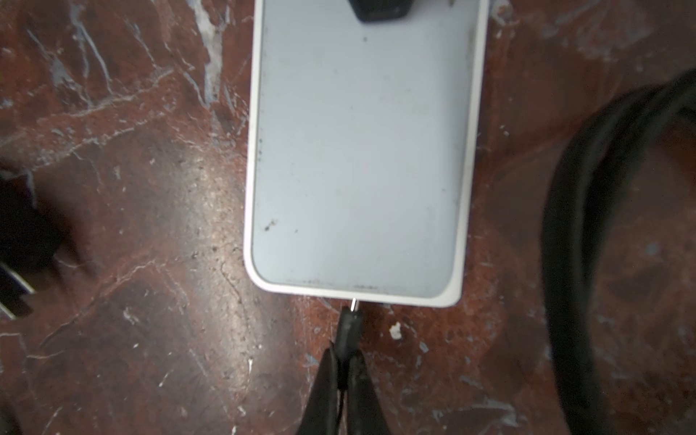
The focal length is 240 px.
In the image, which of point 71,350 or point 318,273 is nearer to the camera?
point 318,273

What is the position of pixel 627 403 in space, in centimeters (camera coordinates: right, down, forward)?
(11.5, 6.9, 9.8)

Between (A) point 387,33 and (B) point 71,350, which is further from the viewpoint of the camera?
(B) point 71,350

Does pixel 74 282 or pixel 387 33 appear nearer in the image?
pixel 387 33

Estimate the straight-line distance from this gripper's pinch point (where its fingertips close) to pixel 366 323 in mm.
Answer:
17

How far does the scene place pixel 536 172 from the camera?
95 millimetres

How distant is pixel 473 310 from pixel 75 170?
0.17 meters

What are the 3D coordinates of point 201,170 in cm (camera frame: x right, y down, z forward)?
(-5.7, -1.9, 10.2)

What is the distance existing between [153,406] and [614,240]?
202 millimetres

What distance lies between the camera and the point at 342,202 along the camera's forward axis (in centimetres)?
8.3

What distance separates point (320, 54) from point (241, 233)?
70mm

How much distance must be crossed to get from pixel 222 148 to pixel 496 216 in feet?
0.37

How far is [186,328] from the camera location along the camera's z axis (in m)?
0.10

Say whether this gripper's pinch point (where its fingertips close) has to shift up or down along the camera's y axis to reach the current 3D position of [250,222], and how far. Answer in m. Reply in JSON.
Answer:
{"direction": "up", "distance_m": 0.049}

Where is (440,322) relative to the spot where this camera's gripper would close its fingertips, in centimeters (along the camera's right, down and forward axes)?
(4.2, -1.1, 0.5)

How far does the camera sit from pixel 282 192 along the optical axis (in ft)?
0.28

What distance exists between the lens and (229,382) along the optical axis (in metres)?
0.11

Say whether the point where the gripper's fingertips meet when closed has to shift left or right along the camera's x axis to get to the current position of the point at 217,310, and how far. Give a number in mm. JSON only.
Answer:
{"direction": "left", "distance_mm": 51}

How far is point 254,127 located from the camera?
0.08 metres

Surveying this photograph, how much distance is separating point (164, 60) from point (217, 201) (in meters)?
0.06

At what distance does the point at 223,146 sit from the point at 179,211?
32mm

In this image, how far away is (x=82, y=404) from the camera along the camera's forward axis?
11.0 centimetres

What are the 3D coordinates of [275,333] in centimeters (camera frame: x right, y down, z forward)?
(-2.7, 4.5, 10.3)

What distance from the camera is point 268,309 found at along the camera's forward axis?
0.338 feet

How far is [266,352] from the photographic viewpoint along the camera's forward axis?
10.4cm
